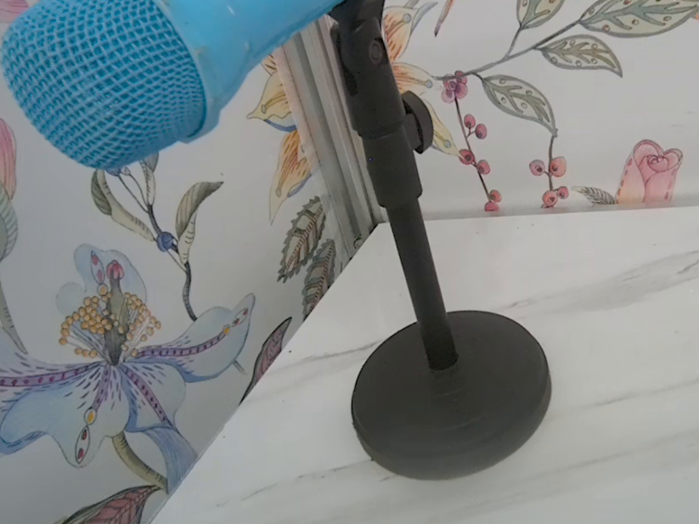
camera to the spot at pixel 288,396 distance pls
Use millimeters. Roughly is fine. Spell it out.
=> Three hundred sixty-eight millimetres.
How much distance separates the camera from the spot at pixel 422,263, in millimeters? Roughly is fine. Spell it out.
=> Two hundred eighty millimetres.
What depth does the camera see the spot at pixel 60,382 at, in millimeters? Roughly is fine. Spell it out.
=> Three hundred fifty millimetres.
